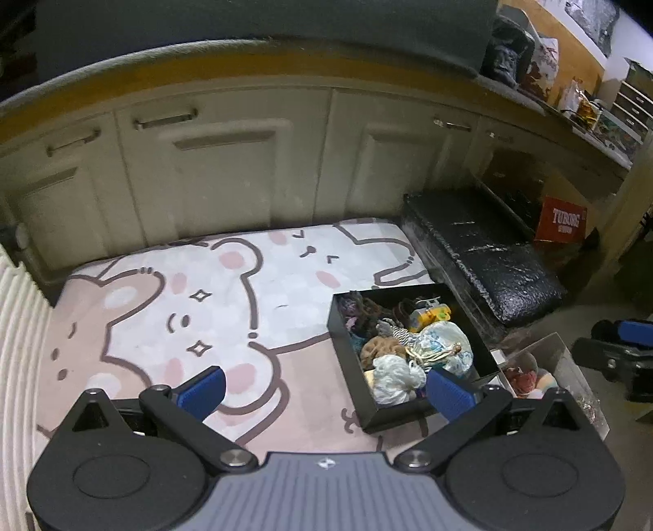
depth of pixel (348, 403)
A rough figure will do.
38 cm

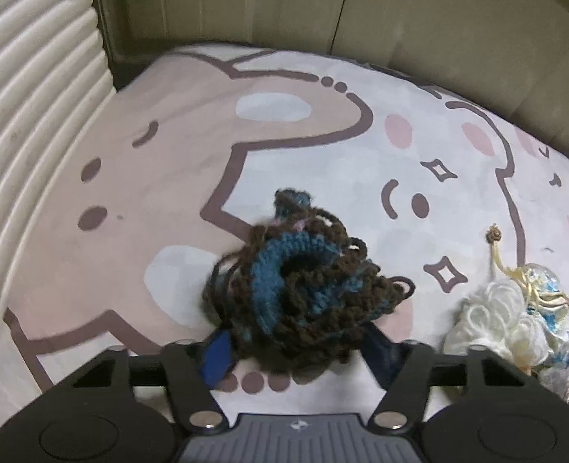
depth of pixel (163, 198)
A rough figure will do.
20 cm

